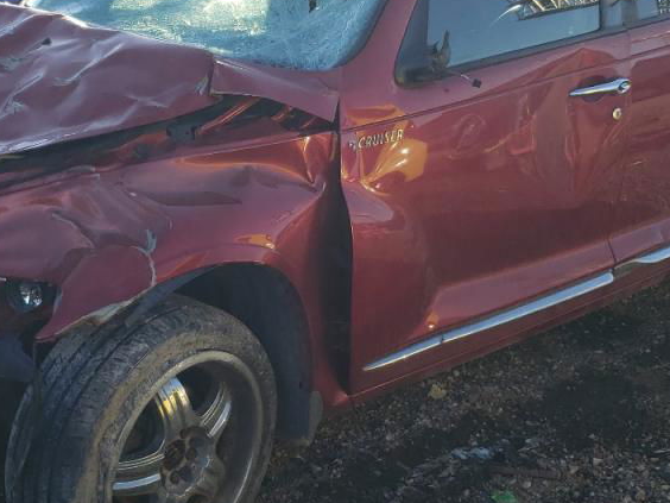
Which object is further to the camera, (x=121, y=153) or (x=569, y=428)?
(x=569, y=428)

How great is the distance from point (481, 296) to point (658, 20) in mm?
1215

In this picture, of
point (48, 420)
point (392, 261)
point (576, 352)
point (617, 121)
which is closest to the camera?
point (48, 420)

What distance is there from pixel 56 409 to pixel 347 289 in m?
0.87

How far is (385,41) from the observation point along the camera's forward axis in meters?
3.25

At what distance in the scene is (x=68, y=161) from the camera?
2825 mm

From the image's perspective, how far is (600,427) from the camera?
13.0 feet

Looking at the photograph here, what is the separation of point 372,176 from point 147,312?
0.75 meters

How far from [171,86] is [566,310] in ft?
5.39

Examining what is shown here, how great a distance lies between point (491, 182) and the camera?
3475mm

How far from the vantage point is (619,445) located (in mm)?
3858

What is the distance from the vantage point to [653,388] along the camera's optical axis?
4251 millimetres

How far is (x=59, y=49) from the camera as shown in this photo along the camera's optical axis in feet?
10.5

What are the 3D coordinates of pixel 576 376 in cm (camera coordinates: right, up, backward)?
(89, -46, -432)

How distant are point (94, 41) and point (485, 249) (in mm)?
1322

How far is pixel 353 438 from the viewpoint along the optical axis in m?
3.85

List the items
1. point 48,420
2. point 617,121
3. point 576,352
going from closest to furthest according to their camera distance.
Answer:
point 48,420, point 617,121, point 576,352

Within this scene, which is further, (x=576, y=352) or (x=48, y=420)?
(x=576, y=352)

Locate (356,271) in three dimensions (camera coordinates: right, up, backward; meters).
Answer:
(0.06, -0.05, -3.15)

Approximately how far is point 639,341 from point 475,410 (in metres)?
0.92

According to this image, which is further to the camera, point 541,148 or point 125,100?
point 541,148

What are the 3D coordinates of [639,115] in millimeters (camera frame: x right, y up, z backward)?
(1019, 456, -3900)

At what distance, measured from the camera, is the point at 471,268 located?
3516 mm
